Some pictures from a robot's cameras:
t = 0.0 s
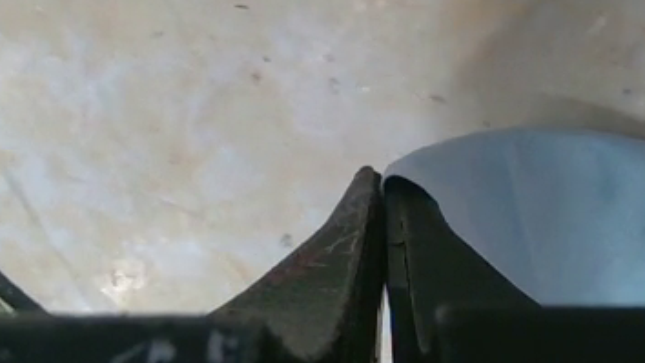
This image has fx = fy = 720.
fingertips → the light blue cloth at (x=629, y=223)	7 centimetres.
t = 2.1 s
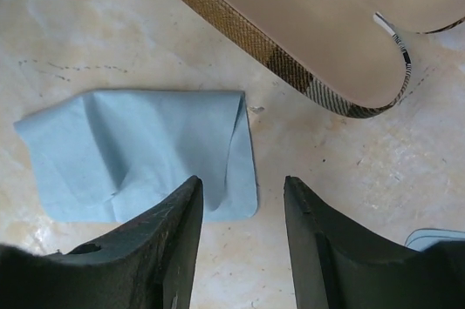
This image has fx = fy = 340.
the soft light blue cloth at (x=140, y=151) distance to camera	19 centimetres.
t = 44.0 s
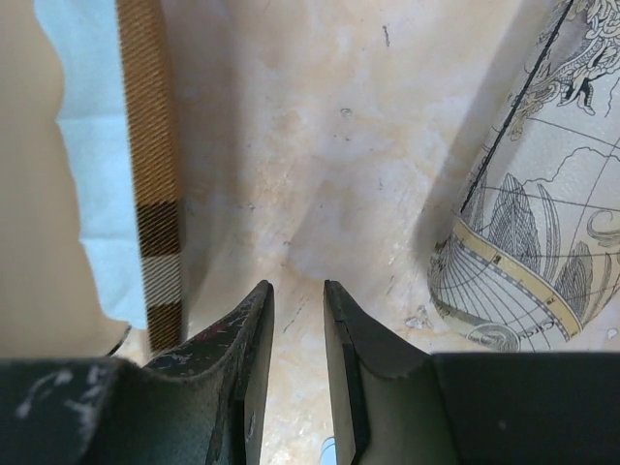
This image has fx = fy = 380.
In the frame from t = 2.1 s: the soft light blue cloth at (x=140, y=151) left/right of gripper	Left.
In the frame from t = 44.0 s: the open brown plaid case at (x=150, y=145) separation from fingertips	7 centimetres.
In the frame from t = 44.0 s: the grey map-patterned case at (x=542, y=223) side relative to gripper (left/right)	Right.
